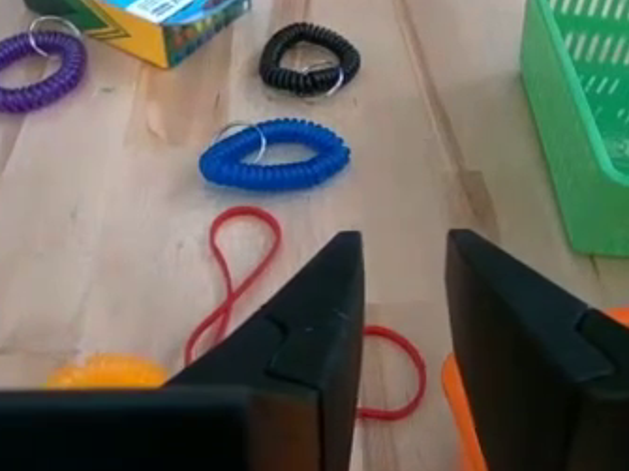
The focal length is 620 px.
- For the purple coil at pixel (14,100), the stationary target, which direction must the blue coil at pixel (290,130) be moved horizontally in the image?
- left
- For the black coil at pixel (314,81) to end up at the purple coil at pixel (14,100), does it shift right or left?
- left
